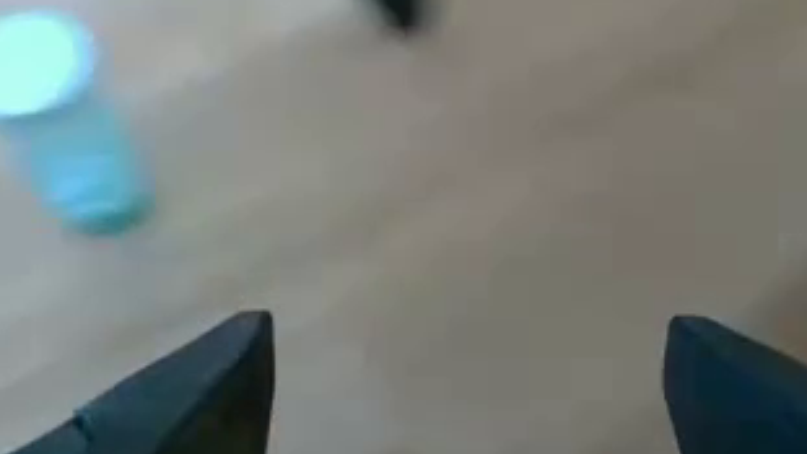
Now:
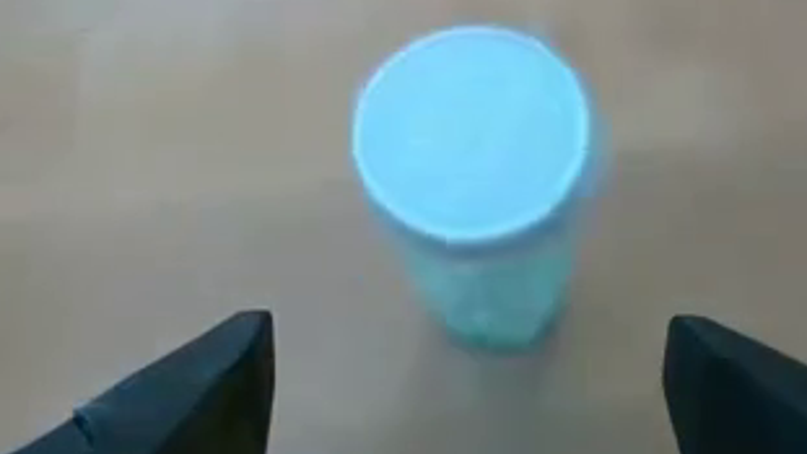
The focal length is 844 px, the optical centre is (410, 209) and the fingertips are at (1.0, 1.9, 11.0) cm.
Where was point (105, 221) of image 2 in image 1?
out of view
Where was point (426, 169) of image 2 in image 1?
[1, 86]
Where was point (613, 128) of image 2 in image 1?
[149, 80]
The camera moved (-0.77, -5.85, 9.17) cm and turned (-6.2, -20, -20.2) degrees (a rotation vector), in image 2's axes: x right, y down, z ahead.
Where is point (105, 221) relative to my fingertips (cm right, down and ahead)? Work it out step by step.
In image 1: out of view, so can't triangulate
Depth ≈ 17.5 cm
Right of the camera = (x - centre x) · depth / focal length = (105 - 410) · 17.5 / 844 = -6.3 cm
Down from the camera = (y - centre y) · depth / focal length = (221 - 209) · 17.5 / 844 = 0.2 cm
From the fingertips = (right, down, depth) - fingertips = (-6.3, 0.2, 17.5) - (1.0, 1.9, 11.0) = (-7.3, -1.7, 6.5) cm
Between the fingers? no
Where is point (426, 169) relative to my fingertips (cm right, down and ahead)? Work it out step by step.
In image 1: (1, 86)
Lens distortion: small
Corrected for the turn = (1, 86) rotated by (6.2, 20, 20.2) degrees = (389, -70)
Parallax in y = -70 - 169 = -239 px
Pixels from centre = -70 - 209 = -279 px
Depth = (focal length · move down - pixels from centre · move ahead) / parallax = (844 · (-5.85) - (-279) · 9.17) / (-239) = (-4937.4 - (-2558.43)) / (-239) = -2378.97 / (-239) = 10.0 cm
Right of the camera = (x - centre x) · depth / focal length = (426 - 410) · 10.0 / 844 = 0.2 cm
Down from the camera = (y - centre y) · depth / focal length = (169 - 209) · 10.0 / 844 = -0.5 cm
From the fingertips = (right, down, depth) - fingertips = (0.2, -0.5, 10.0) - (1.0, 1.9, 11.0) = (-0.8, -2.4, -1.0) cm
Between the fingers? no
